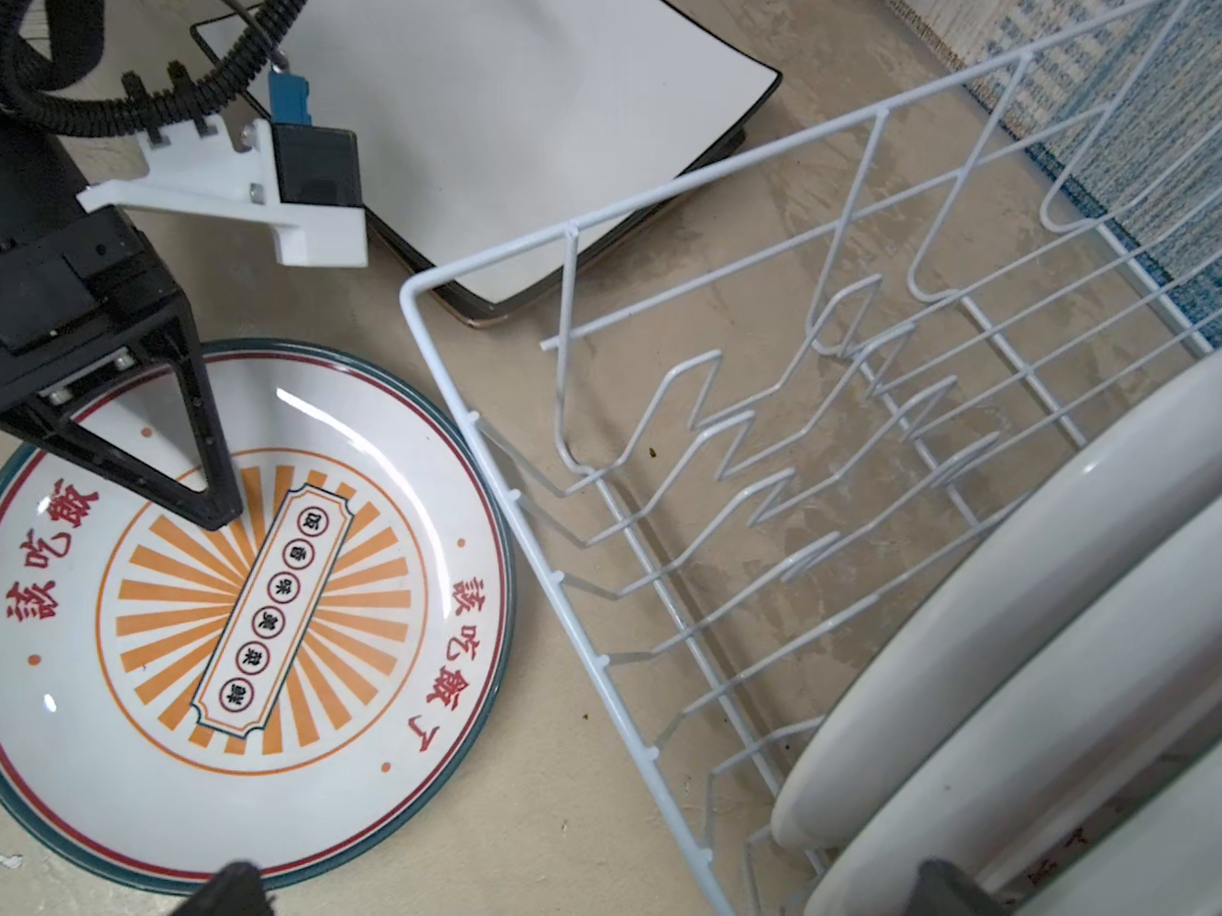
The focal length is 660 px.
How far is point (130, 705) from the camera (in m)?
0.255
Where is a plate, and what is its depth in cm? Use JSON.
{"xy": [1198, 435], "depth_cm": 14.0}
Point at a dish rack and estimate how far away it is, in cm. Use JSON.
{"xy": [1198, 178], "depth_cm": 39.0}
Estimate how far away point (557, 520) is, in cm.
30.9
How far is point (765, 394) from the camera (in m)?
0.341
